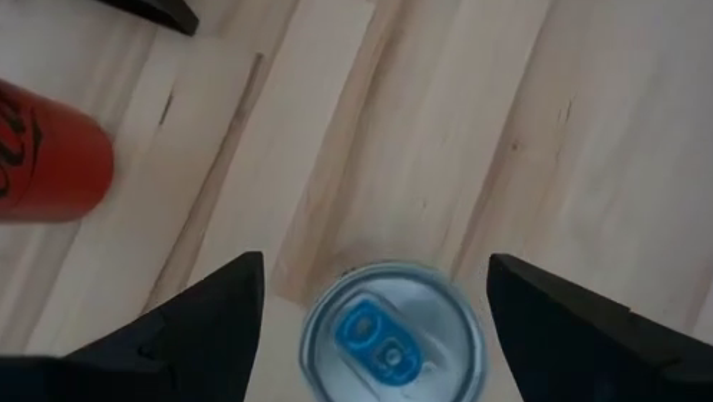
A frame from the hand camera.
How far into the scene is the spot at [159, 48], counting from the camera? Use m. 0.262 m.
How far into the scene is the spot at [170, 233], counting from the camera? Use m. 0.259 m.
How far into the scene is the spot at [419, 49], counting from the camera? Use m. 0.265 m.
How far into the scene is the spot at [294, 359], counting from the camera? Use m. 0.258 m.
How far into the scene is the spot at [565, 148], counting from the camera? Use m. 0.265 m.
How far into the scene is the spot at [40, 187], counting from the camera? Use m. 0.198 m.
